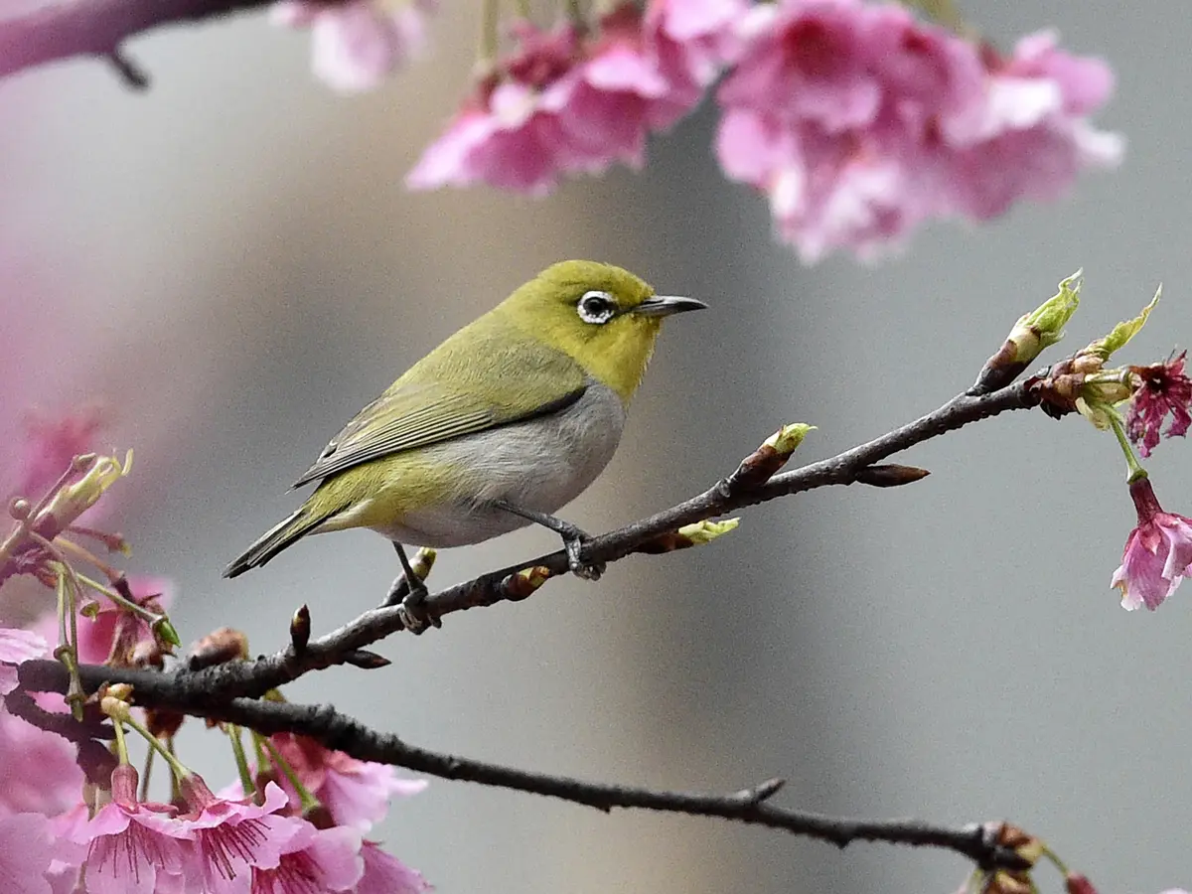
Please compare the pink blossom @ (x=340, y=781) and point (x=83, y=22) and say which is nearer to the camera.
point (x=83, y=22)
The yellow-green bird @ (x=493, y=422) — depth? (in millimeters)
419 millimeters
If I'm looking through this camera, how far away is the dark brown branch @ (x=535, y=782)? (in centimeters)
33.9 centimeters
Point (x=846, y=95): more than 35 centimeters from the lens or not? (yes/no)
no
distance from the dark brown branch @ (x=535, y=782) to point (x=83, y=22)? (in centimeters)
16.0 centimeters
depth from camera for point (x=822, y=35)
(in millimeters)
262 millimeters
